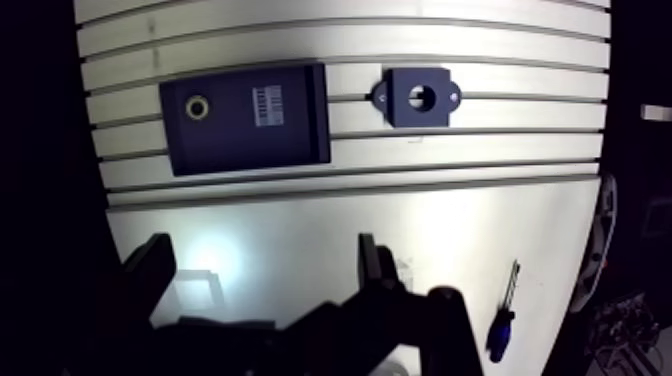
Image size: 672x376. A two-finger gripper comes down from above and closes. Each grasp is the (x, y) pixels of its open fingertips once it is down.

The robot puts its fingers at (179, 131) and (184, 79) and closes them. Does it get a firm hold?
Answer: No

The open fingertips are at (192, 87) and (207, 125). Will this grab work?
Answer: Yes

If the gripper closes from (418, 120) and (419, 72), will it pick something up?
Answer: No

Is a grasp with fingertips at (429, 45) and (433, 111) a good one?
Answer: No

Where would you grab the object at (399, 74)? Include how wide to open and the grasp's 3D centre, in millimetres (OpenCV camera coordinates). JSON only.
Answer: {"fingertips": [[418, 130], [419, 61]], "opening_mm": 90, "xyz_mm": [112, -131, 474]}

